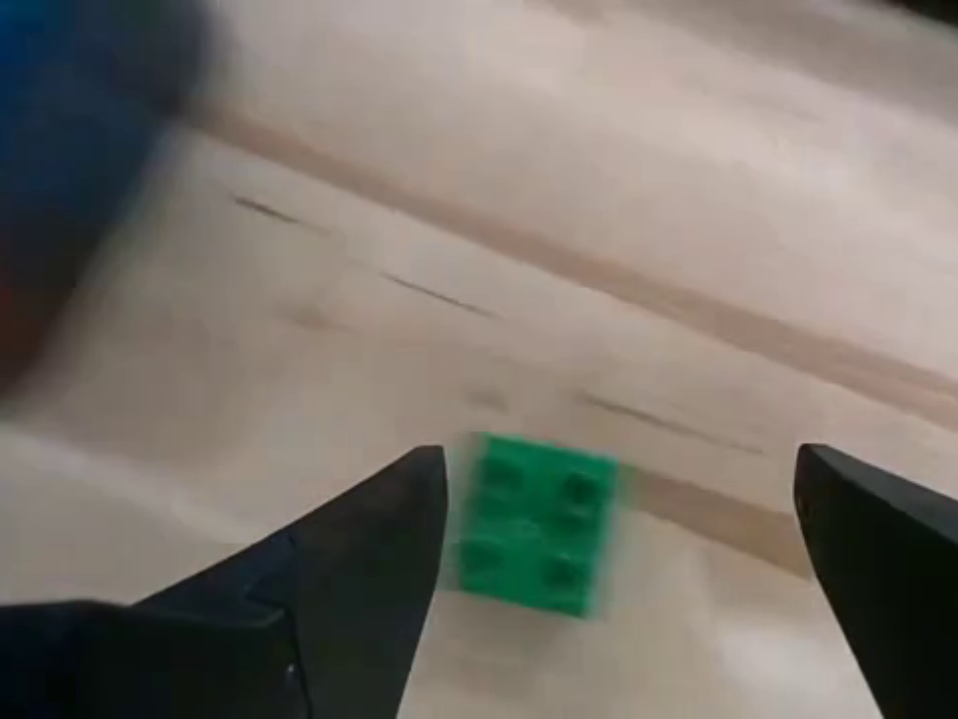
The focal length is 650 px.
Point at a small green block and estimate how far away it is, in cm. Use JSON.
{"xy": [537, 522], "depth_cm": 12.9}
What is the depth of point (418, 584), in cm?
9.2
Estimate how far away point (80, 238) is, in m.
0.147
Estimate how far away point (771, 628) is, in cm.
14.4
